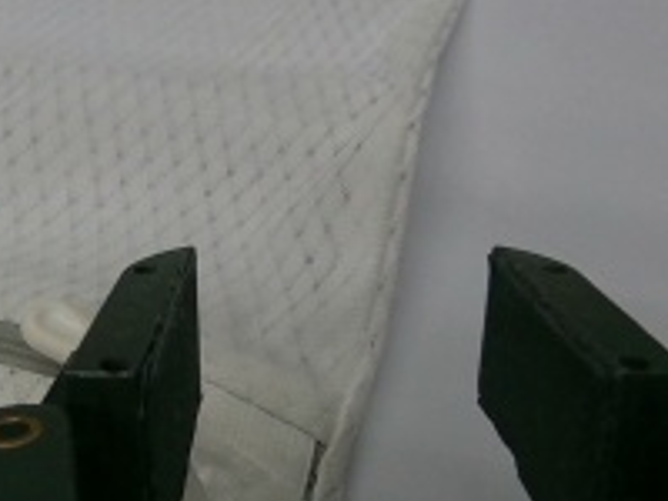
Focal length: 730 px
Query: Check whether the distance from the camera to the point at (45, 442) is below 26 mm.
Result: No.
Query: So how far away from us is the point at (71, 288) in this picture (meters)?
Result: ~0.155 m.
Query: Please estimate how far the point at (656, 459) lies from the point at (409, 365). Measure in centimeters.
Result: ~7.9 cm.
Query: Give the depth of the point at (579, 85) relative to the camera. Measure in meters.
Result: ~0.201 m.
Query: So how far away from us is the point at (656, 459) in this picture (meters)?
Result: ~0.073 m.
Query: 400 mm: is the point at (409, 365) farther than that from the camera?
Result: No.
